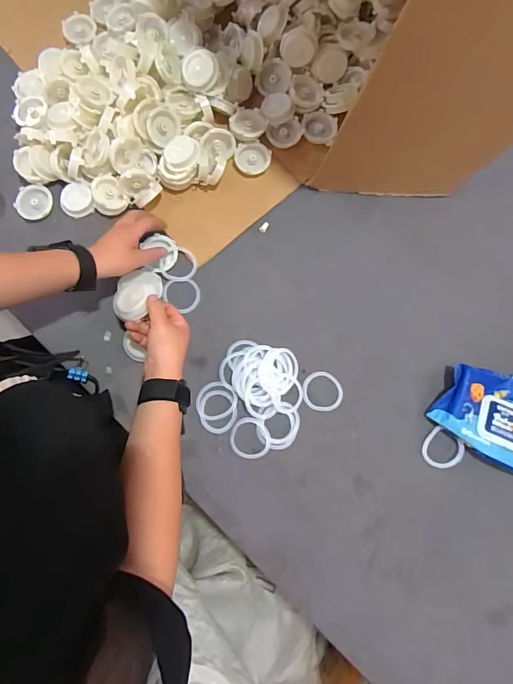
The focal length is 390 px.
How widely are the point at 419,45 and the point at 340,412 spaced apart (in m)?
0.46

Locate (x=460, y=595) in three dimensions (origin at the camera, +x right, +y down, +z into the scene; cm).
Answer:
(25.9, 32.5, 61.4)

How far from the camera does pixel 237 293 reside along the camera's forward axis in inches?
24.71

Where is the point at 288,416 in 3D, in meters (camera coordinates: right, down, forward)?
(0.039, 0.101, 0.603)

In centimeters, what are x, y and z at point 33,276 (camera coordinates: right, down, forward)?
(-25.9, -7.7, 41.9)

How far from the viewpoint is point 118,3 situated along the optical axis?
59.3 cm

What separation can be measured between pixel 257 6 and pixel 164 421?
2.209 feet

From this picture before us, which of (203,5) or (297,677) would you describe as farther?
(297,677)

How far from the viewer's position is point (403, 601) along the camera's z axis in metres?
0.60

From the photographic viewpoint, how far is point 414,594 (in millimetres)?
602

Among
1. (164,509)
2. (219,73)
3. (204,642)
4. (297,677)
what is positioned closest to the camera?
(164,509)

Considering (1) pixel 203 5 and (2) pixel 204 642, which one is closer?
(1) pixel 203 5

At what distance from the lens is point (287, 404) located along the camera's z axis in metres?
0.60

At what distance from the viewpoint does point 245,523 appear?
0.58 m

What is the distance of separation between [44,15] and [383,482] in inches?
39.56

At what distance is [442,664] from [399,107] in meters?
0.69

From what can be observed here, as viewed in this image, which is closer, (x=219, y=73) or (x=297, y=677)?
(x=219, y=73)

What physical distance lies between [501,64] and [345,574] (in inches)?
24.20

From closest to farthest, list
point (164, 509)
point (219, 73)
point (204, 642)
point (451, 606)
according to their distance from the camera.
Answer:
point (164, 509) < point (219, 73) < point (451, 606) < point (204, 642)

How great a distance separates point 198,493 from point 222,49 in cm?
70.5

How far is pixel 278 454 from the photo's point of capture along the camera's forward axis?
603 mm

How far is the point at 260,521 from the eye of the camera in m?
0.58

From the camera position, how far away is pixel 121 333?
0.59 meters
